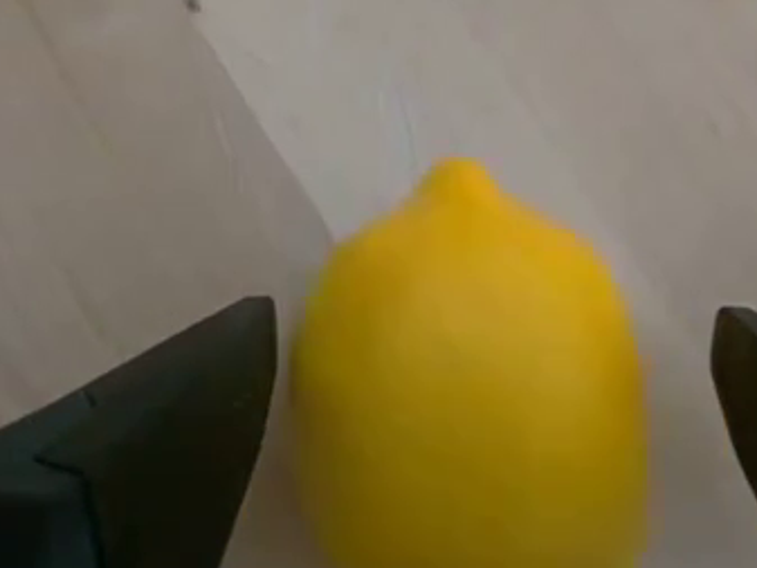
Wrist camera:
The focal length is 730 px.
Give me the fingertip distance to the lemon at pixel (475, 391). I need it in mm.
17 mm.
